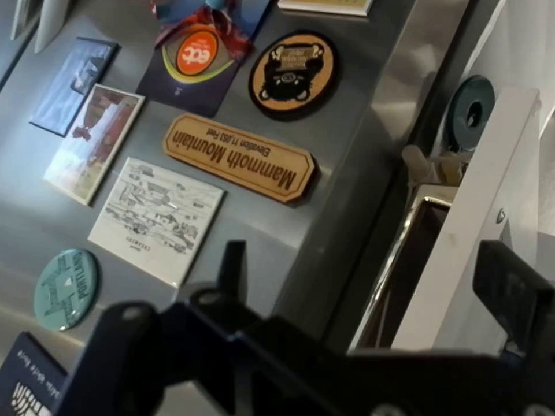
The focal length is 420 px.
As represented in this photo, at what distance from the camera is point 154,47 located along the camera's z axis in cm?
32.7

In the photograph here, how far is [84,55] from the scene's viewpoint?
386mm

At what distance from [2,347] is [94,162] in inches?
5.70

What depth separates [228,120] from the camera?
0.907 ft

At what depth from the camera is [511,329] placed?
5.28 inches

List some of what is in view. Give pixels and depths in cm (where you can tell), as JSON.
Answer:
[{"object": "brown wooden sign", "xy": [239, 157], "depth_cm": 25.1}, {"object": "dark green ring", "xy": [459, 110]}]

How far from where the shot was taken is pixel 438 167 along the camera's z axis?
28.5cm

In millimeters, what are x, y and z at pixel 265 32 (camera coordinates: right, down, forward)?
(-8, -118, 286)

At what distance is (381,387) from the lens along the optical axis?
2.95 inches

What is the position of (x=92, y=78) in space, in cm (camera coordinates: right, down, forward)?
(-15.8, -11.1, 36.4)

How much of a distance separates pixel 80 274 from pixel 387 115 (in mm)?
221

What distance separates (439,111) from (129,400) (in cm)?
28.1

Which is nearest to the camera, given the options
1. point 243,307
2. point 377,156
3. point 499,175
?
point 243,307

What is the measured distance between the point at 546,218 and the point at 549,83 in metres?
0.415

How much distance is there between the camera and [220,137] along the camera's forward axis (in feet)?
0.865

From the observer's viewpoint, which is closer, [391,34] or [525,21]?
[391,34]

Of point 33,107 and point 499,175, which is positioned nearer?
point 499,175

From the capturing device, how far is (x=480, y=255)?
15.7 cm
